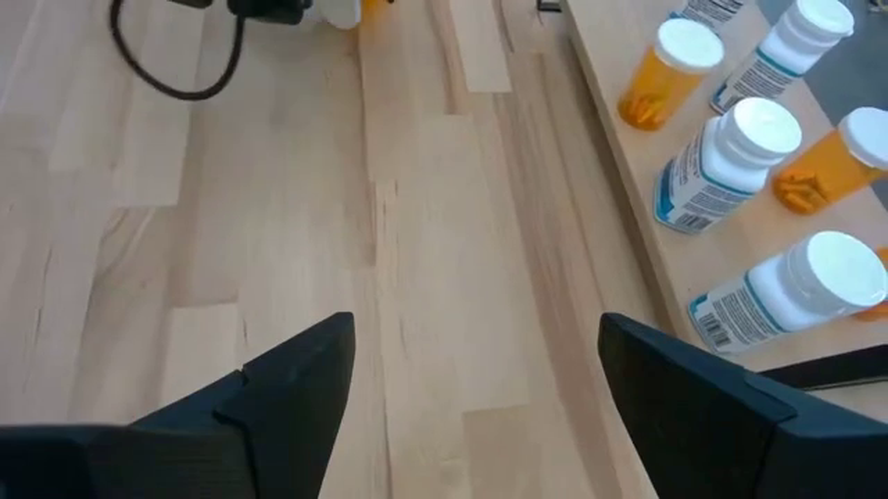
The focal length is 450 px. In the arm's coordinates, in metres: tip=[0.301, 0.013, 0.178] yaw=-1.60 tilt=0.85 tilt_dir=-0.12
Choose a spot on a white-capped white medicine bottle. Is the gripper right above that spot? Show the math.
White-capped white medicine bottle: pixel (819, 283)
Where the gripper would land: (427, 423)
Error right in the image ≈ 0.171 m
Error up in the image ≈ 0.048 m
Image right, in the arm's axes = (cos(yaw), sin(yaw)) = (cos(-1.60), sin(-1.60)) = (-0.029, -1.000)
Image up, in the arm's axes = (-sin(yaw), cos(yaw)) = (1.000, -0.029)
Move = error right × image right + error up × image up = 0.171 × (-0.029, -1.000) + 0.048 × (1.000, -0.029) = (0.043, -0.172) m
Target = tip + move = (0.301, 0.013) + (0.043, -0.172) = (0.344, -0.159) m
Length of the move = √(0.043² + (-0.172)²) = 0.177 m
Lined up (within 0.02 m)? 0.177 ≥ 0.02, so no
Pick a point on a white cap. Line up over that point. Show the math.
White cap: pixel (688, 47)
Where the gripper would land: (427, 423)
Error right in the image ≈ 0.159 m
Error up in the image ≈ 0.220 m
Image right, in the arm's axes = (cos(yaw), sin(yaw)) = (cos(-1.60), sin(-1.60)) = (-0.029, -1.000)
Image up, in the arm's axes = (-sin(yaw), cos(yaw)) = (1.000, -0.029)
Move = error right × image right + error up × image up = 0.159 × (-0.029, -1.000) + 0.220 × (1.000, -0.029) = (0.215, -0.165) m
Target = tip + move = (0.301, 0.013) + (0.215, -0.165) = (0.516, -0.152) m
Length of the move = √(0.215² + (-0.165)²) = 0.271 m
Lined up to begin with (within 0.02 m)? 0.271 ≥ 0.02, so no
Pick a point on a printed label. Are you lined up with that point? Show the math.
Printed label: pixel (695, 201)
Where the gripper would land: (427, 423)
Error right in the image ≈ 0.160 m
Error up in the image ≈ 0.124 m
Image right, in the arm's axes = (cos(yaw), sin(yaw)) = (cos(-1.60), sin(-1.60)) = (-0.029, -1.000)
Image up, in the arm's axes = (-sin(yaw), cos(yaw)) = (1.000, -0.029)
Move = error right × image right + error up × image up = 0.160 × (-0.029, -1.000) + 0.124 × (1.000, -0.029) = (0.119, -0.164) m
Target = tip + move = (0.301, 0.013) + (0.119, -0.164) = (0.420, -0.151) m
Length of the move = √(0.119² + (-0.164)²) = 0.203 m
Lined up (within 0.02 m)? 0.203 ≥ 0.02, so no
